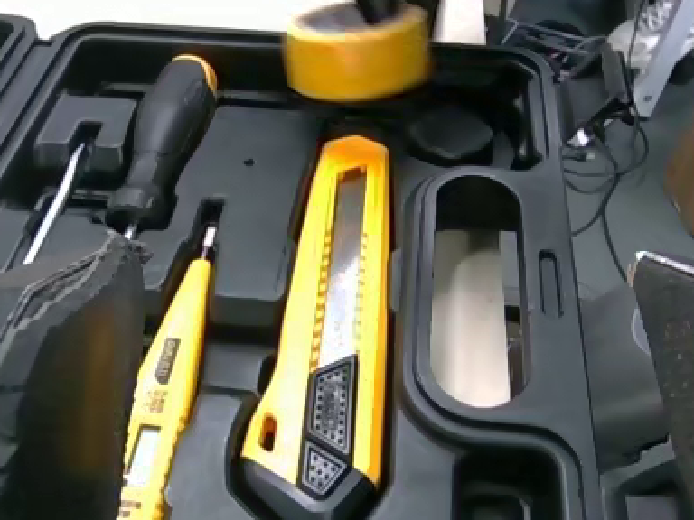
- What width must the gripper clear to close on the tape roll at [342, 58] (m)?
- 0.033 meters
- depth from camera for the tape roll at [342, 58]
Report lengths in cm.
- 23.4 centimeters
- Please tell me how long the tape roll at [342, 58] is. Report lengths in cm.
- 5.0 centimeters
